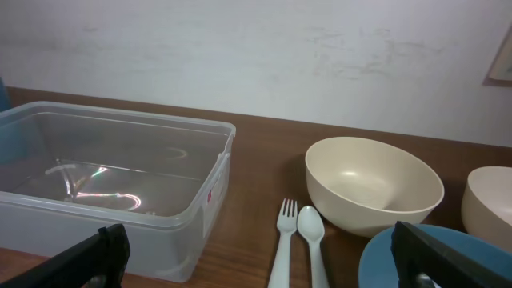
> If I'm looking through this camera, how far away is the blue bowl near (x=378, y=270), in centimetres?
approximately 22.7 cm
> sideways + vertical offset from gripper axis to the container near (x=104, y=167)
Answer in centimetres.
24.3 cm to the left, 13.8 cm down
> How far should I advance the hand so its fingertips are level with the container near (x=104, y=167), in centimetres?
approximately 28.9 cm
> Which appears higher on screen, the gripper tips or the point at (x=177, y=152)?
the point at (x=177, y=152)
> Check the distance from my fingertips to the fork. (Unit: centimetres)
approximately 24.6 cm
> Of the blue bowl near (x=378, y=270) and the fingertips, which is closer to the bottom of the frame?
the blue bowl near (x=378, y=270)
